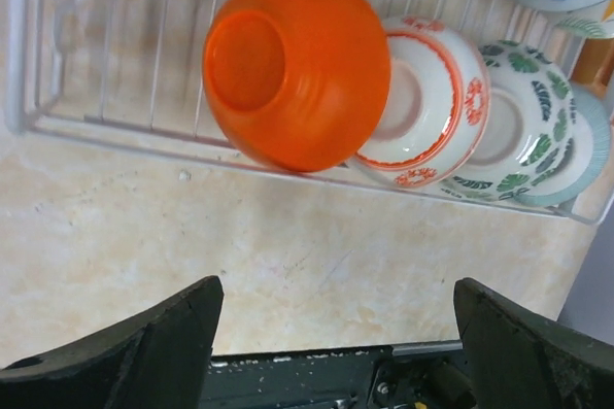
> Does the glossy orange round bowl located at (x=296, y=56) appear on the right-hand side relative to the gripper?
no
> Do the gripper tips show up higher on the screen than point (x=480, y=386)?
Yes.
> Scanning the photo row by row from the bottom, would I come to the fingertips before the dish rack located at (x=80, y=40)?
Yes.
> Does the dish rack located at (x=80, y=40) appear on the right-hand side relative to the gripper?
no
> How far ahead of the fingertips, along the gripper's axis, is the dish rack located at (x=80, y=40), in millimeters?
Approx. 168 millimeters.
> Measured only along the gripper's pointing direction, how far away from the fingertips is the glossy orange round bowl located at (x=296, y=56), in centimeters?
Approximately 9.8 centimeters.
